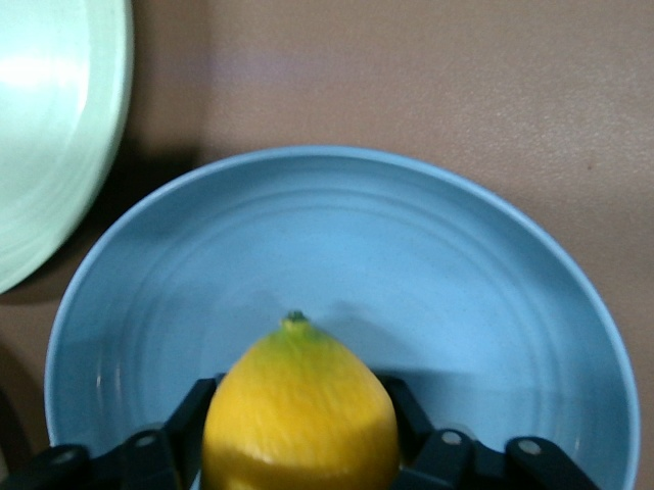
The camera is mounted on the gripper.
What is the depth value of point (572, 344), in centimeters? Round it.
=> Looks like 13 cm.
For this image, determine the depth of point (460, 382). Use centimeters. Round it.
=> The camera is 14 cm from point (460, 382).
Depth of point (502, 69) from the viewer, in centimeters? Round it.
=> About 13 cm.
How far does the camera sit from point (565, 335), in centimeters? Round it.
=> 13 cm, roughly.
Depth of point (593, 133) from the viewer, in centimeters? Round it.
=> I'd say 13 cm.
How far does the camera sit from point (277, 160), in centimeters? Round it.
=> About 13 cm from the camera.
